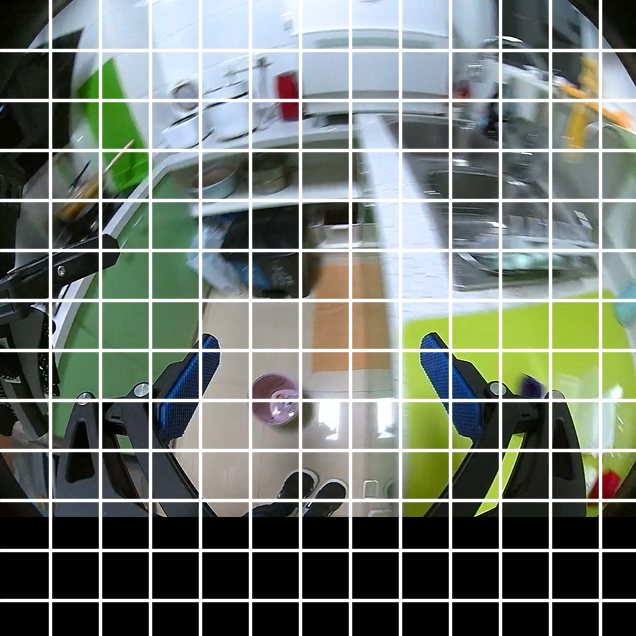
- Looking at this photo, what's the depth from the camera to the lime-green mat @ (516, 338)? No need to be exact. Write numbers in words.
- Twenty-three centimetres.
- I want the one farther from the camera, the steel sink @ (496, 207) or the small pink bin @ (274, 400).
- The small pink bin.
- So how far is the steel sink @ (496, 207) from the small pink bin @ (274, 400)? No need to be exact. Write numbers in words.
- One hundred seven centimetres.
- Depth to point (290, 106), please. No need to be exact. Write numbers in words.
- Ninety centimetres.
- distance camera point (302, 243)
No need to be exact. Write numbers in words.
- One hundred four centimetres.
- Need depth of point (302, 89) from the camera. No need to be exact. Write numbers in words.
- Seventy centimetres.
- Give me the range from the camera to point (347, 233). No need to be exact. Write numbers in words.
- One hundred thirty-one centimetres.
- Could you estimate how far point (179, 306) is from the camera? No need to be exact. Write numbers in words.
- One hundred eight centimetres.
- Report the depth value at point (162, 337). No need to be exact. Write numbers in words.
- Ninety-three centimetres.
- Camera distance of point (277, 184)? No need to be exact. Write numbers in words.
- One hundred nineteen centimetres.
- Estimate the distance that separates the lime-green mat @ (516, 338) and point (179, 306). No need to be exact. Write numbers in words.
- One hundred thirty centimetres.
